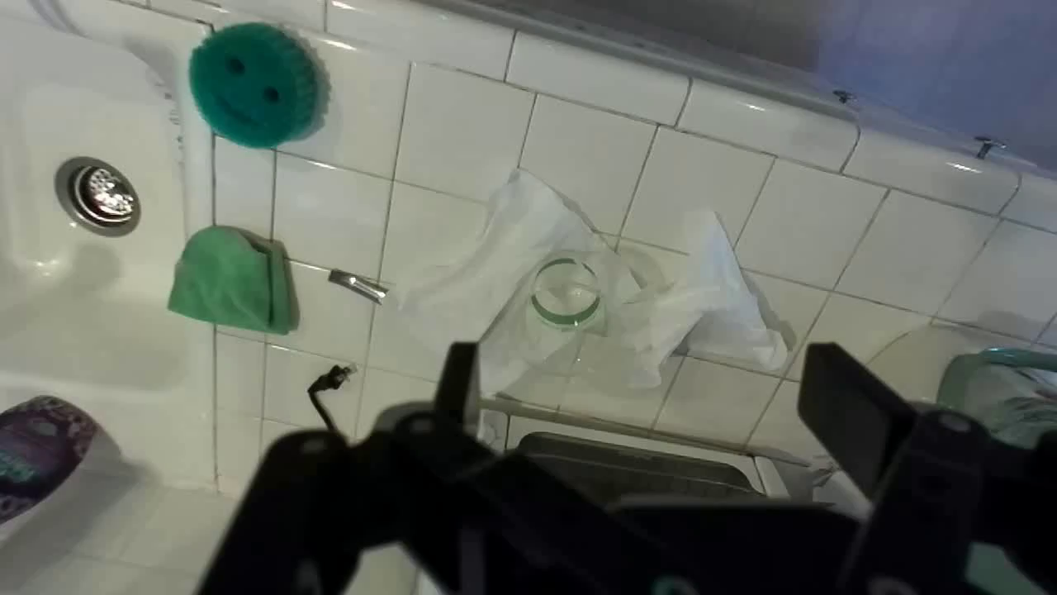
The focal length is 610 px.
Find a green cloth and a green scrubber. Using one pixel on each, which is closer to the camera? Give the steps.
Green cloth: pixel (232, 282), depth: about 60.8 cm
Green scrubber: pixel (252, 85), depth: about 50.2 cm
Comparison: 50.2 < 60.8
Closer: green scrubber
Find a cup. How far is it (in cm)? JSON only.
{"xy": [566, 292], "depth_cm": 61.8}
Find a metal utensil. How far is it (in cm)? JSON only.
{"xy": [357, 286], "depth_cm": 62.7}
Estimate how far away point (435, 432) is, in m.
0.113
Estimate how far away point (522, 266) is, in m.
0.599
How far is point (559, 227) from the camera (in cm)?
58.0
